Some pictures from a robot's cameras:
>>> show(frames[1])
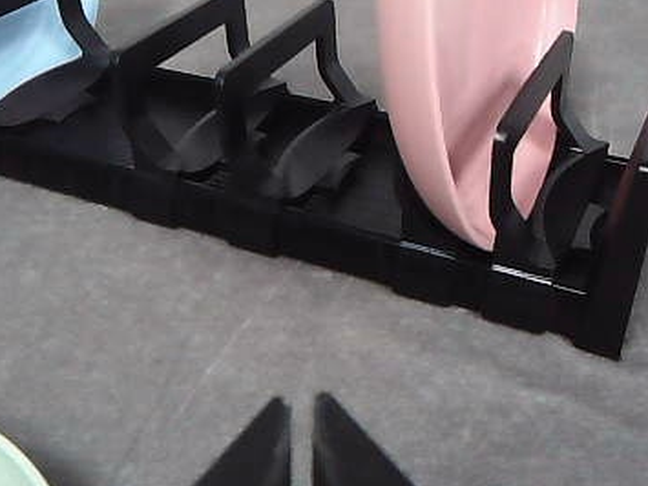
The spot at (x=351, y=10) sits 0.603 m from the camera.
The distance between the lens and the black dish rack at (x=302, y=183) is 0.368 m.
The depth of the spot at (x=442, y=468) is 0.262 m.
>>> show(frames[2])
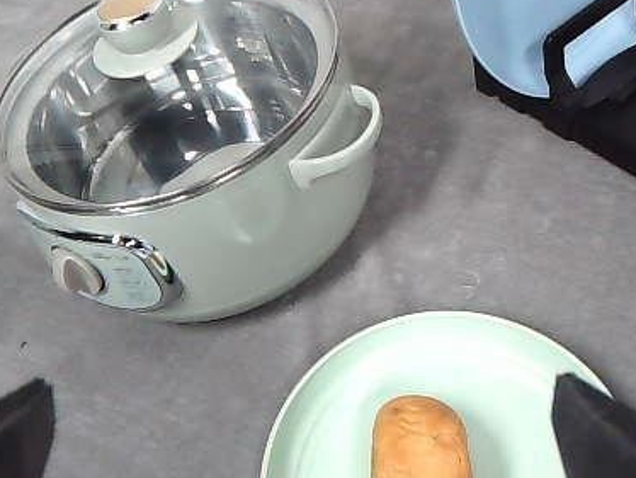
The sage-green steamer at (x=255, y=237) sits 0.461 m from the camera.
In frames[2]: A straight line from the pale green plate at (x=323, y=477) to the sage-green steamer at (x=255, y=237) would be 0.144 m long.
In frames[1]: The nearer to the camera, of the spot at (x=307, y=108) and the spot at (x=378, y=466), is the spot at (x=378, y=466).
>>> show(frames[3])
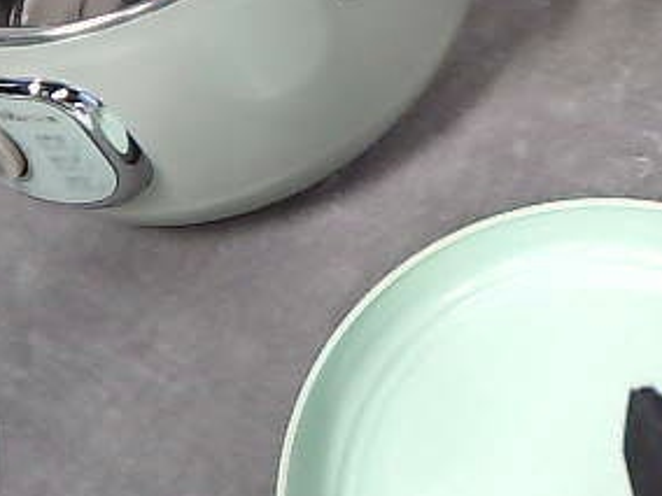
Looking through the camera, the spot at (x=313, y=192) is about 0.448 m away.
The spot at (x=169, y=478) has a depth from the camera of 0.399 m.
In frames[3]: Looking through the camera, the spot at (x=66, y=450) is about 0.419 m away.
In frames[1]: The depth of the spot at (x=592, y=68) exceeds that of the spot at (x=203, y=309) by 0.183 m.
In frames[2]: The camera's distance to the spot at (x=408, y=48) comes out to 0.678 m.
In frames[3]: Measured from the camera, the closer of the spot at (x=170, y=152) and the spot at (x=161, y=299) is the spot at (x=170, y=152).
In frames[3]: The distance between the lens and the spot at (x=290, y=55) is 0.365 m.
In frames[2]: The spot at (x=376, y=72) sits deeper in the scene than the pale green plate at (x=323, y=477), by 0.222 m.
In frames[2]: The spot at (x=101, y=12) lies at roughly 0.460 m from the camera.
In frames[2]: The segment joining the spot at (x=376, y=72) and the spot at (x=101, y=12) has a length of 0.277 m.
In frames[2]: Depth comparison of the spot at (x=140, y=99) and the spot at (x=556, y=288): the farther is the spot at (x=140, y=99).
